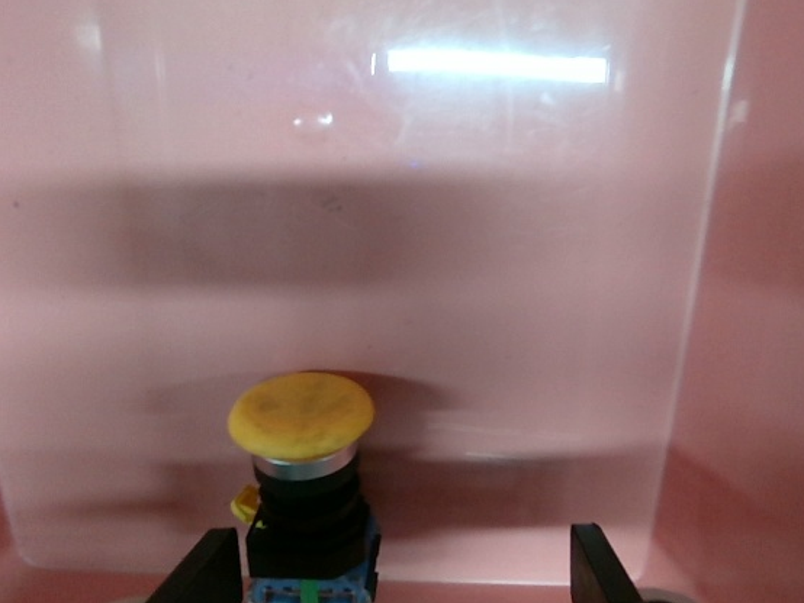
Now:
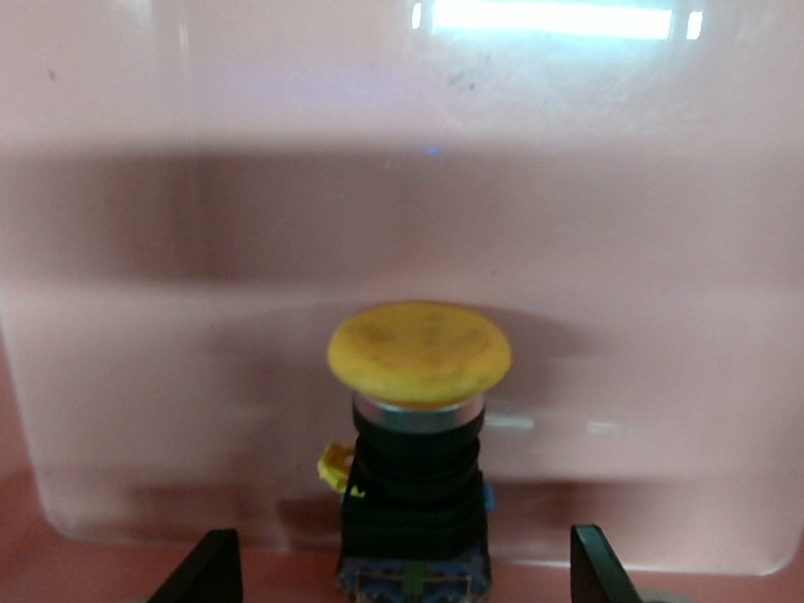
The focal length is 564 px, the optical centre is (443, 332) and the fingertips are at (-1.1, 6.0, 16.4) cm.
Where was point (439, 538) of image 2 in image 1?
[326, 561]
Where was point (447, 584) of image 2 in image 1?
[337, 598]
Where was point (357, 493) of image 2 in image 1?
[262, 525]
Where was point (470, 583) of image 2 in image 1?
[355, 597]
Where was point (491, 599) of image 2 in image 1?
out of view
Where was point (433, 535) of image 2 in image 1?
[322, 556]
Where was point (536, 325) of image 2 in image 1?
[403, 385]
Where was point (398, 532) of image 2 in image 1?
[294, 554]
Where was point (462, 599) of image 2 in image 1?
out of view
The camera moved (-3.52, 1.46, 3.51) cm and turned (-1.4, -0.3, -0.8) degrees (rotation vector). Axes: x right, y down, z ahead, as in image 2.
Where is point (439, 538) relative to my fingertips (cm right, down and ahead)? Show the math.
In image 1: (326, 561)
Lens distortion: small
With the camera's turn undone = (326, 561) rotated by (1.4, 0.3, 0.8) degrees = (327, 543)
Parallax in x = 327 - 439 = -112 px
Pixels from centre = 327 - 443 = -116 px
Depth = (focal length × move right - pixels from centre × move ahead) / parallax = (564 × (-3.52) - (-116) × 3.51) / (-112) = (-1985.28 - (-407.16)) / (-112) = -1578.12 / (-112) = 14.1 cm
Right of the camera = (x - centre x) × depth / focal length = (439 - 443) × 14.1 / 564 = -0.1 cm
Down from the camera = (y - centre y) × depth / focal length = (538 - 332) × 14.1 / 564 = 5.1 cm
Offset = (right, down, depth) - fingertips = (-0.1, 5.1, 14.1) - (-1.1, 6.0, 16.4) = (1.0, -0.9, -2.3) cm
Would the fingertips close on that exact spot? maybe
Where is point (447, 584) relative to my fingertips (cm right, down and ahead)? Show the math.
In image 1: (337, 598)
Lens distortion: small
With the camera's turn undone = (337, 598) rotated by (1.4, 0.3, 0.8) degrees = (338, 580)
Parallax in x = 338 - 447 = -109 px
Pixels from centre = 338 - 443 = -105 px
Depth = (focal length × move right - pixels from centre × move ahead) / parallax = (564 × (-3.52) - (-105) × 3.51) / (-109) = (-1985.28 - (-368.55)) / (-109) = -1616.73 / (-109) = 14.8 cm
Right of the camera = (x - centre x) × depth / focal length = (447 - 443) × 14.8 / 564 = 0.1 cm
Down from the camera = (y - centre y) × depth / focal length = (584 - 332) × 14.8 / 564 = 6.6 cm
Offset = (right, down, depth) - fingertips = (0.1, 6.6, 14.8) - (-1.1, 6.0, 16.4) = (1.2, 0.6, -1.6) cm
Would the fingertips close on that exact spot? yes
